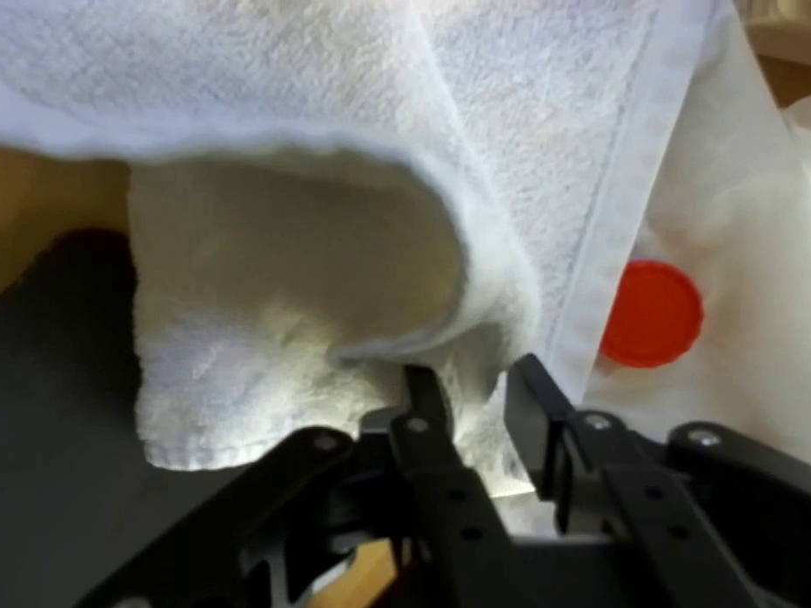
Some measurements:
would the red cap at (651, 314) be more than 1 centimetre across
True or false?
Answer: True.
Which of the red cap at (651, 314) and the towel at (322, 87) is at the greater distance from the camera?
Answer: red cap
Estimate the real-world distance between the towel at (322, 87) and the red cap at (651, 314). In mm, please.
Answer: 115
